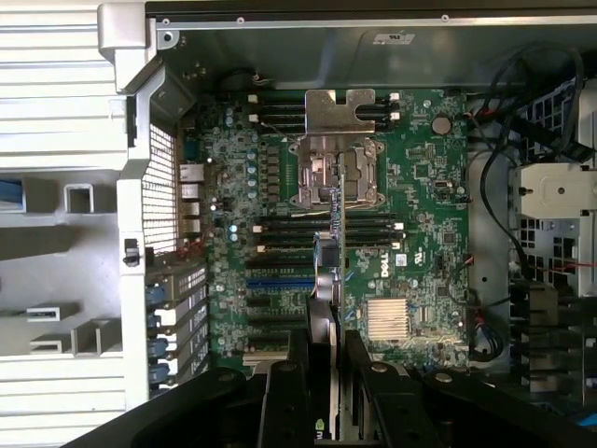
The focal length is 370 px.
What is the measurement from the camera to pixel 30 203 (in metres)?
0.377

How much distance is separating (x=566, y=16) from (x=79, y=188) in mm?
438

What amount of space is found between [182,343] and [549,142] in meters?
0.383

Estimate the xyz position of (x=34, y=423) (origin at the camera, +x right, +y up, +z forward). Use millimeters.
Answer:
(-306, -225, 421)

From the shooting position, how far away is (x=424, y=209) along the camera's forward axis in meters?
0.398

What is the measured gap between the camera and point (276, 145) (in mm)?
393

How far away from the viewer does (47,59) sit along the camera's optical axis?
40.9 centimetres

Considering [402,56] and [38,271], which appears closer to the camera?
[402,56]

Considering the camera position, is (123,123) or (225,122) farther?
(225,122)

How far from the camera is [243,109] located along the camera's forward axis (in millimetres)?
393

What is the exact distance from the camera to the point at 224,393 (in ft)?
0.324

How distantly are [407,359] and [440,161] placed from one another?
0.717ft

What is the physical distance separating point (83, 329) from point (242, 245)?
0.191 meters

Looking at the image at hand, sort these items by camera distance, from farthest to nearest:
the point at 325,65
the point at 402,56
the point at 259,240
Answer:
the point at 259,240
the point at 325,65
the point at 402,56

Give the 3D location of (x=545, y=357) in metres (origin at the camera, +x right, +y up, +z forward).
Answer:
(0.221, -0.116, 0.327)

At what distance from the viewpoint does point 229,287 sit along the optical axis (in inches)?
15.67

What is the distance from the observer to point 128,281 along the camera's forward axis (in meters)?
0.250

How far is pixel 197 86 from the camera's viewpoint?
1.144 feet

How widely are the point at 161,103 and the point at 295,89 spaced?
15.7cm

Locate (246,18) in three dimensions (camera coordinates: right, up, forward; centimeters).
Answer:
(-3.5, 14.0, 24.4)

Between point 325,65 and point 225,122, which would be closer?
point 325,65

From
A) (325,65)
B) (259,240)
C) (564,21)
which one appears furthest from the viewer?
(259,240)

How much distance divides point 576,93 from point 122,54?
1.170 feet
